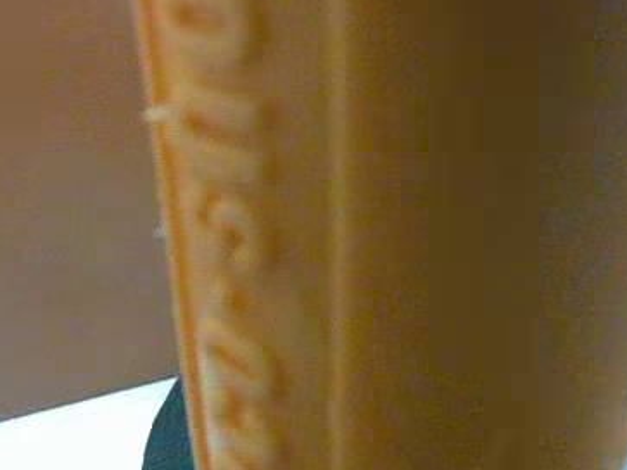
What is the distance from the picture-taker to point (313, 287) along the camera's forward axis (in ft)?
0.186

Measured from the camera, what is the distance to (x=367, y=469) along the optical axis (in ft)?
0.201

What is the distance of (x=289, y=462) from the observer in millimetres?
64

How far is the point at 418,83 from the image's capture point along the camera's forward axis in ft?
0.159

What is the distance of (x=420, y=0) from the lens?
4.6 centimetres

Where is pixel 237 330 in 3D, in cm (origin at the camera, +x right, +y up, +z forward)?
(-0.7, -0.9, 6.2)

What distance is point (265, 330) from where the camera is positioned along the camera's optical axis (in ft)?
0.198

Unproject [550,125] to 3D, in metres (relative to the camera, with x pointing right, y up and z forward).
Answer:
(0.016, 0.008, 0.049)

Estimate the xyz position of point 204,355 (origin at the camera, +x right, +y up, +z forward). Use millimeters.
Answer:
(-11, -12, 67)

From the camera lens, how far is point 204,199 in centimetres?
6.0

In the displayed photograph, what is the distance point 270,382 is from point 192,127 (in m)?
0.023

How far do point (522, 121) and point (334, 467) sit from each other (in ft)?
0.110

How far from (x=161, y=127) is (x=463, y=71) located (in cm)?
2.7

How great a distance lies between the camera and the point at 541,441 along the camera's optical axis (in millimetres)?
60

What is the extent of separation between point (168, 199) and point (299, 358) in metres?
0.019

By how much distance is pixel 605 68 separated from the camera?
4.8 centimetres

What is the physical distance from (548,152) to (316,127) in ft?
0.054
